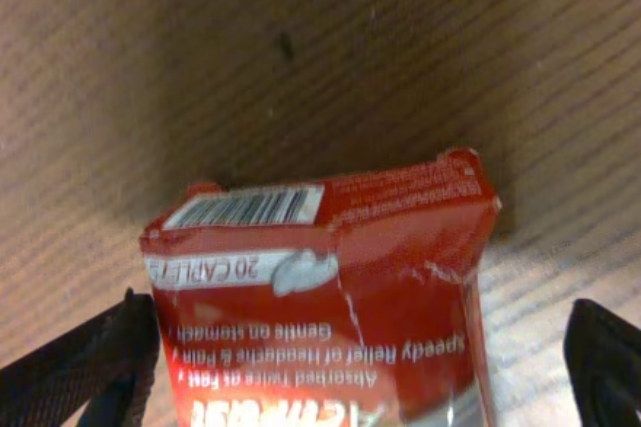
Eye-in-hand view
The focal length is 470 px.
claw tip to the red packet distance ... 1 inch
